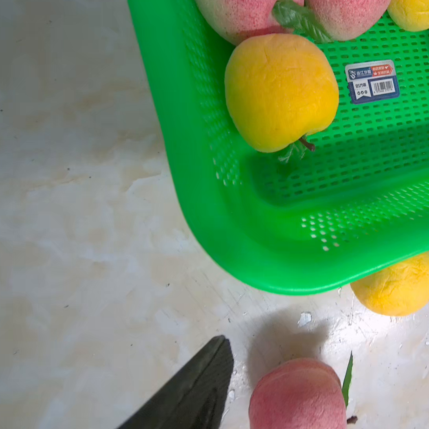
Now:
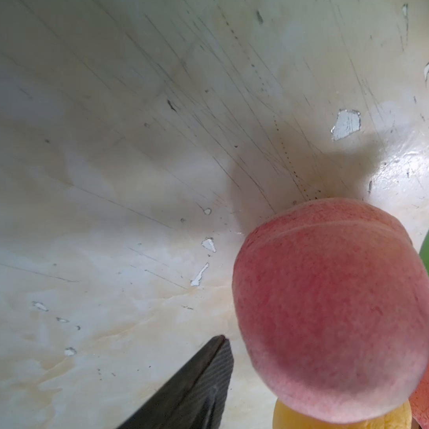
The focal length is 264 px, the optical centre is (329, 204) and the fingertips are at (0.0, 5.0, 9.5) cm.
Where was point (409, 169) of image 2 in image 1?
[340, 337]
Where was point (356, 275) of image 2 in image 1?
[304, 392]
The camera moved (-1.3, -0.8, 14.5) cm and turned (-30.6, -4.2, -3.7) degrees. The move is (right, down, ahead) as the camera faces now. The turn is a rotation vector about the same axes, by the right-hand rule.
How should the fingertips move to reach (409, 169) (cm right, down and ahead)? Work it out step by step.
In image 1: (340, 337)
Lens distortion: small
With the camera's turn undone = (340, 337) rotated by (30.6, 4.2, 3.7) degrees = (354, 187)
Shift in x = 354 - 409 = -55 px
Pixels from centre = 354 - 329 = 25 px
Depth = (focal length * move right - pixels from centre * move ahead) / shift = (264 * (-1.3) - 25 * 14.5) / (-55) = (-343.2 - 362.5) / (-55) = -705.7 / (-55) = 12.8 cm
Right of the camera = (x - centre x) * depth / focal length = (409 - 329) * 12.8 / 264 = 3.9 cm
Down from the camera = (y - centre y) * depth / focal length = (169 - 204) * 12.8 / 264 = -1.7 cm
Offset = (right, down, depth) - fingertips = (3.9, -1.7, 12.8) - (0.0, 5.0, 9.5) = (3.9, -6.7, 3.3) cm
If I closed now, would that point be between the fingertips? no
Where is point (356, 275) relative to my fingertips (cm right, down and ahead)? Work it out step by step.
In image 1: (304, 392)
Lens distortion: small, but non-square pixels can throw off triangulation
Depth ~ 7.6 cm
Right of the camera = (x - centre x) * depth / focal length = (356 - 329) * 7.6 / 264 = 0.8 cm
Down from the camera = (y - centre y) * depth / focal length = (275 - 204) * 7.6 / 264 = 2.0 cm
Offset = (right, down, depth) - fingertips = (0.8, 2.0, 7.6) - (0.0, 5.0, 9.5) = (0.8, -3.0, -1.9) cm
If I closed now, would that point be between the fingertips? no
